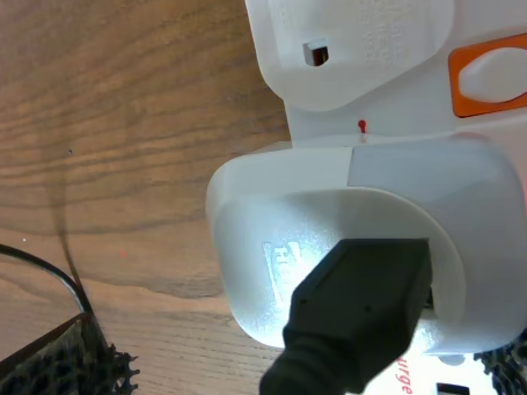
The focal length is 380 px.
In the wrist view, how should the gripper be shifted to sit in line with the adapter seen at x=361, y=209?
Right by 1.6 centimetres, up by 3.9 centimetres

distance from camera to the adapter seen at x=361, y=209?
7.2 centimetres

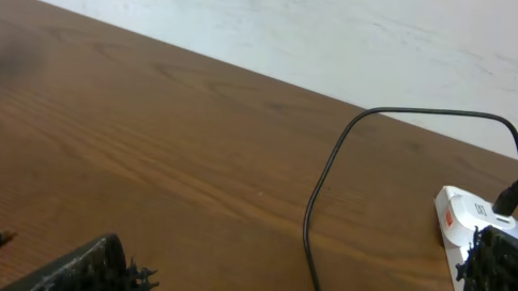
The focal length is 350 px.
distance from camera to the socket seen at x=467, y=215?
32.6 centimetres

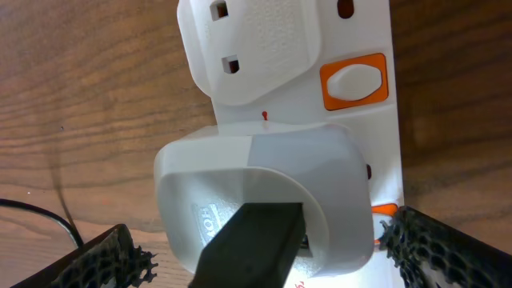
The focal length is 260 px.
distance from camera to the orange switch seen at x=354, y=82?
8.6 centimetres

